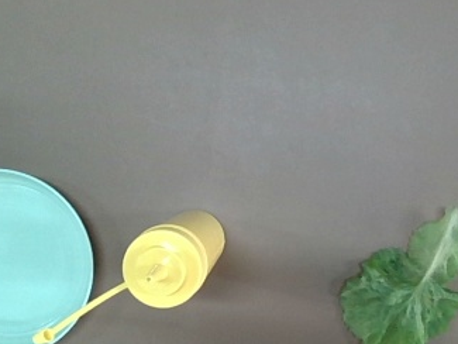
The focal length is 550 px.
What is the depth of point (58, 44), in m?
0.565
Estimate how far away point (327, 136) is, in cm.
57.0
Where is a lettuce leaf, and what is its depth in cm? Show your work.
Pixel: (400, 306)
Endpoints: (381, 249), (452, 317)
Size in the image = √((452 - 381)² + (317 - 249)²) = 98 px
True size ≈ 10.6 cm
Distance from the camera = focal length · true size / size in the image = 550 · 10.6 / 98 = 59.5 cm
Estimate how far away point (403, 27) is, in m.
0.560
